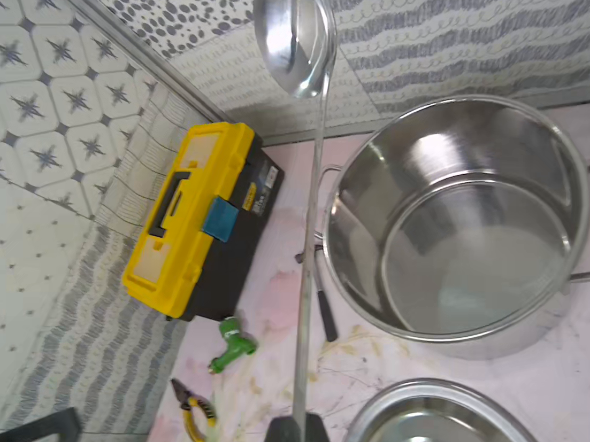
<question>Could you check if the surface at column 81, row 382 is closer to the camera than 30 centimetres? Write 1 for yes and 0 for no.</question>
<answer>0</answer>
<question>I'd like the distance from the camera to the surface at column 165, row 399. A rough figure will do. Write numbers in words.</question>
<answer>seventy-four centimetres</answer>
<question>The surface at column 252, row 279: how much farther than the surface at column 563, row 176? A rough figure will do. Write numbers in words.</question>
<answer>thirty-six centimetres</answer>
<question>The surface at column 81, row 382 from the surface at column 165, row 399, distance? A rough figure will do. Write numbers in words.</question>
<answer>sixteen centimetres</answer>
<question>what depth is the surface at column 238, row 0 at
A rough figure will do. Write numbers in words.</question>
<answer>fifty-seven centimetres</answer>
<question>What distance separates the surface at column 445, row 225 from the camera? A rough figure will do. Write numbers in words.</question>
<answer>fifty-four centimetres</answer>
